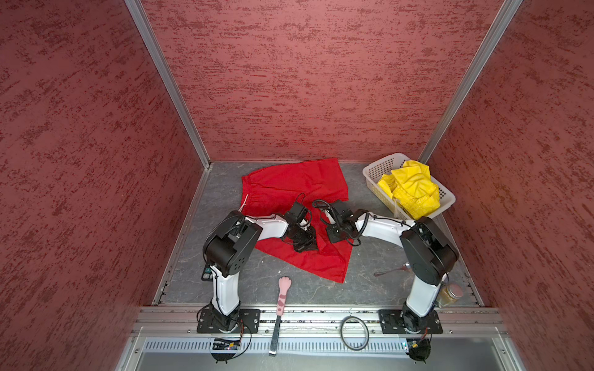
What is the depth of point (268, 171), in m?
1.140
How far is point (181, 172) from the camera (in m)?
1.028
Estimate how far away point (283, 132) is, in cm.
112.0
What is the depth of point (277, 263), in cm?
88.5
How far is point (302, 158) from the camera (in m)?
1.258
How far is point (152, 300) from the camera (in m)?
0.834
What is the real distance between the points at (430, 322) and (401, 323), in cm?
10.1
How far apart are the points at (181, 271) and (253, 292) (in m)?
0.298
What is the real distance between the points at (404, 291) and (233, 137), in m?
1.015
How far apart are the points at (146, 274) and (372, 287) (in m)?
0.819
